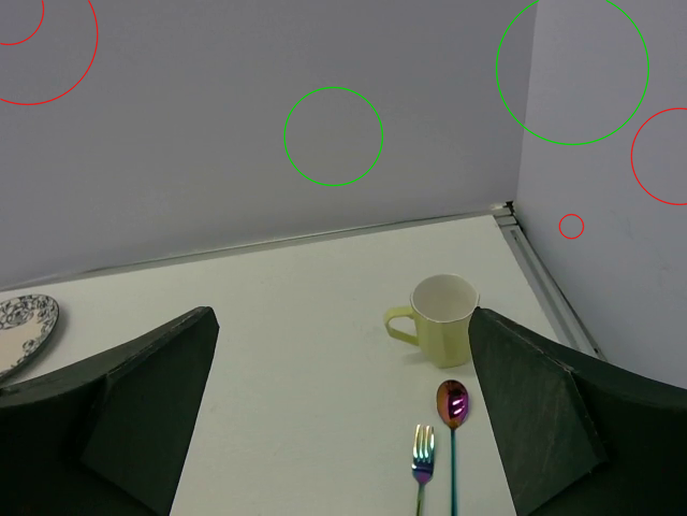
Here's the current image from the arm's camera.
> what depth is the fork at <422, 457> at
About 47.9 cm
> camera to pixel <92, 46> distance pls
About 61.2 cm
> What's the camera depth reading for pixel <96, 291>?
About 82.5 cm
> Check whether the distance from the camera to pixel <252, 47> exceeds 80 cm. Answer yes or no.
No
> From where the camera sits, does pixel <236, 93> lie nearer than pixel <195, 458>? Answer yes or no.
No
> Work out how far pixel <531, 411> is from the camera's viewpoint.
About 9.8 cm
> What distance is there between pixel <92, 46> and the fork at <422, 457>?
About 71.5 cm
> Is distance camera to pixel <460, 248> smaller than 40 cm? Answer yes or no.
No
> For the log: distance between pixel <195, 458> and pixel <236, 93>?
About 53.1 cm
